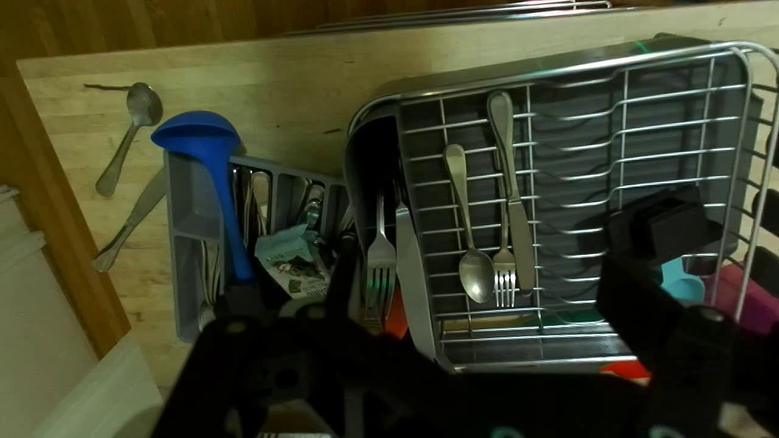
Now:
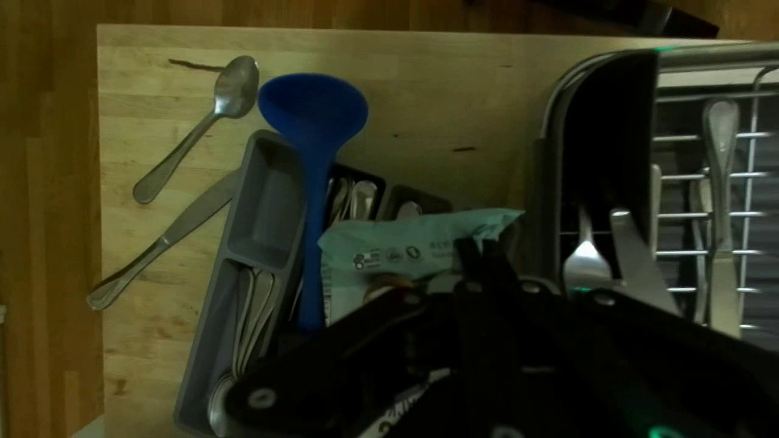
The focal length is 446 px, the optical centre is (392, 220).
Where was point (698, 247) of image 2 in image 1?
[502, 195]
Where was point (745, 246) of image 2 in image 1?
[532, 192]
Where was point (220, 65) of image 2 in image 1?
[126, 85]
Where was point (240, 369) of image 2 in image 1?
[212, 300]
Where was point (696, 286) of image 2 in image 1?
[500, 222]
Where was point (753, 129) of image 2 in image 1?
[529, 109]
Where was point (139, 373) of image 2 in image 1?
[148, 307]
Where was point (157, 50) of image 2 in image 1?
[71, 78]
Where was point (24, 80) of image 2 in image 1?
out of view
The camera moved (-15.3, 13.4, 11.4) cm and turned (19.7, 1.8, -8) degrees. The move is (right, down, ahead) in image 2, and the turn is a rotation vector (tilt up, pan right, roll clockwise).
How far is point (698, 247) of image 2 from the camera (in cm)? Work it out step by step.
In image 1: (502, 195)
Lens distortion: small
Corrected for the turn = (502, 195) rotated by (-19.7, -1.8, 8) degrees = (483, 367)
Disparity in x = 483 − 698 = -215 px
Pixels from centre = 483 − 392 = 91 px
Depth = (focal length × move right − pixels from centre × move ahead) ÷ disparity = (446 × (-15.3) − 91 × 11.4) ÷ (-215) = (-6823.8 − 1037.4) ÷ (-215) = -7861.2 ÷ (-215) = 36.6 cm
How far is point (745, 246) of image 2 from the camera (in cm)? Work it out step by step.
In image 1: (532, 192)
Lens distortion: small
Corrected for the turn = (532, 192) rotated by (-19.7, -1.8, 8) degrees = (514, 368)
Disparity in x = 514 − 745 = -231 px
Pixels from centre = 514 − 392 = 122 px
Depth = (focal length × move right − pixels from centre × move ahead) ÷ disparity = (446 × (-15.3) − 122 × 11.4) ÷ (-231) = (-6823.8 − 1390.8) ÷ (-231) = -8214.6 ÷ (-231) = 35.6 cm
